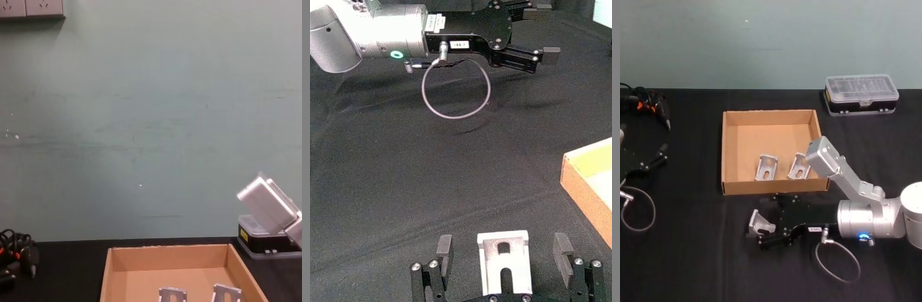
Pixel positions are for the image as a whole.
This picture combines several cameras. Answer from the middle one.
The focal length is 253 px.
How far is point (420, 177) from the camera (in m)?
0.281
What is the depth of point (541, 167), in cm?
27.5
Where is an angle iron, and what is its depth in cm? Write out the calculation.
Pixel: (502, 261)
Endpoints: (480, 265), (529, 261)
Size in the image = sqrt((529 - 480)^2 + (265 - 261)^2) = 49 px
Physical size: about 3.5 cm
Depth = focal length * physical size / size in the image = 253 * 3.5 / 49 = 18.1 cm
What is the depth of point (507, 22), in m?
0.278
